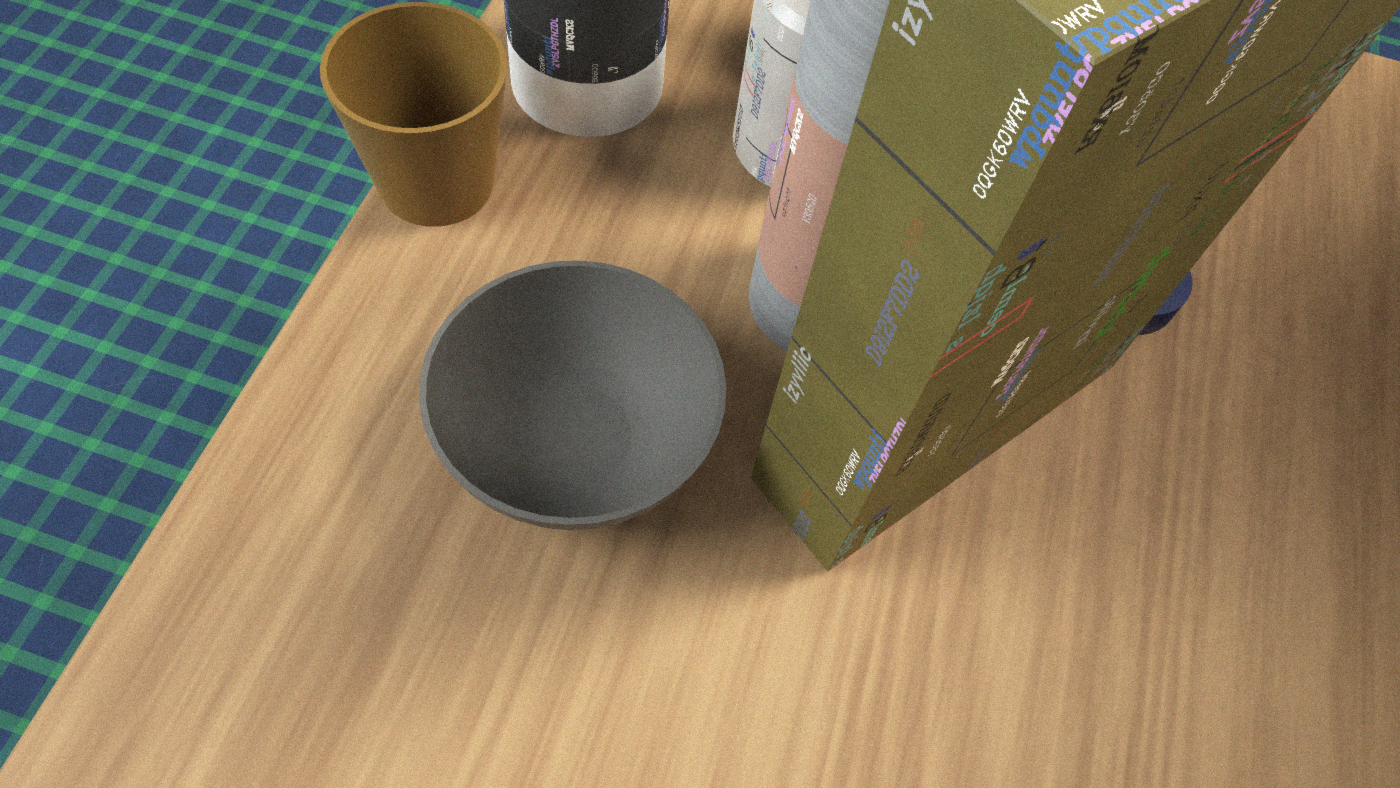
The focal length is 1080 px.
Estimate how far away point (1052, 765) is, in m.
0.454
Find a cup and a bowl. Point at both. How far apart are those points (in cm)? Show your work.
Cup: pixel (419, 89), depth ≈ 56.5 cm
Bowl: pixel (572, 394), depth ≈ 51.9 cm
Gap across the image ≈ 18.1 cm
Depth gap = 56.5 - 51.9 = 4.6 cm
Straight-line distance = sqrt(gap across the image^2 + depth gap^2) = sqrt(18.1^2 + 4.6^2) = 18.7 cm
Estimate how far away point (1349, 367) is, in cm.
57.2
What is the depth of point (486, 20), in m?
0.646
